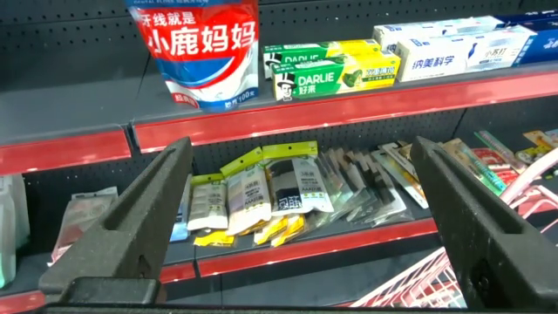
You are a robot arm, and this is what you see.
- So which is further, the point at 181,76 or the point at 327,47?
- The point at 327,47
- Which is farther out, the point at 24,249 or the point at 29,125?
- The point at 24,249
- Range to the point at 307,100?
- About 40.9 cm
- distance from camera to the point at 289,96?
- About 40.3 cm
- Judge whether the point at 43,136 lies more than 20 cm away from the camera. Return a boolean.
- True
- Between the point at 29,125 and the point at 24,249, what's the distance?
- About 50.1 cm
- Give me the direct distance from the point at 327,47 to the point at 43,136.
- About 41.0 cm
